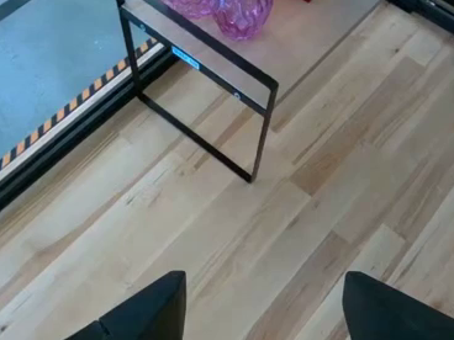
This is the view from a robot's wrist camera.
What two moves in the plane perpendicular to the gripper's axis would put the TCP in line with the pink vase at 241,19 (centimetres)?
0.5 centimetres left and 10.7 centimetres up
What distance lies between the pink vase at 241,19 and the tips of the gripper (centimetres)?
34.6 centimetres
